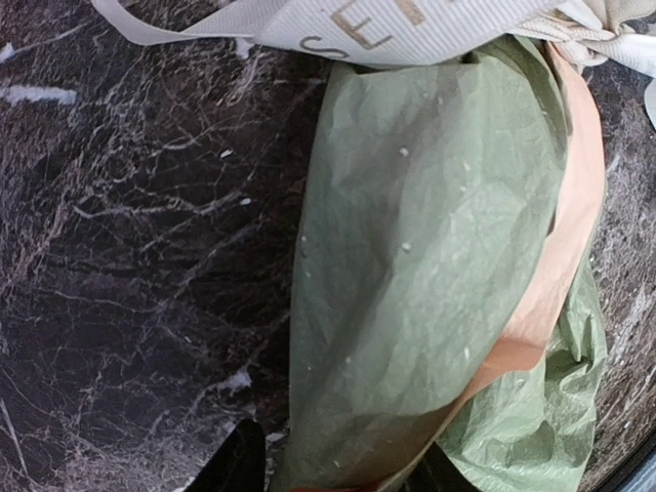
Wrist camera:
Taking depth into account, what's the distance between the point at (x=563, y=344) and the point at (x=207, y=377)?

Roughly 11.2 cm.

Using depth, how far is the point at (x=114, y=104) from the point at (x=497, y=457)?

Roughly 15.1 cm.

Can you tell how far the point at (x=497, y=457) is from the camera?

Roughly 8.0 cm.

